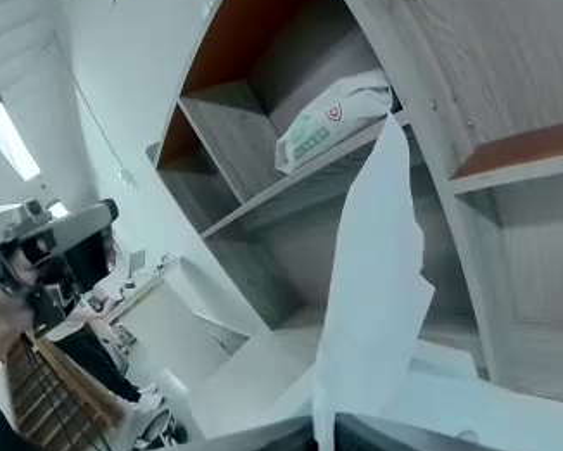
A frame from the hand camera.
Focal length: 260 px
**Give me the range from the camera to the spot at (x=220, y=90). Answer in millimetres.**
451 mm

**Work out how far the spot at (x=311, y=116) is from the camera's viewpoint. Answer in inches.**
11.2 in

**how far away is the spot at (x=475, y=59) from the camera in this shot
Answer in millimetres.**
213 mm

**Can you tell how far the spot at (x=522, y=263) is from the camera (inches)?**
10.1 in

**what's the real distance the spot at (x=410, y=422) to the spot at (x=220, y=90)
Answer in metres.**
0.594 m

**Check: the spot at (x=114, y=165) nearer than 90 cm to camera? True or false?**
false

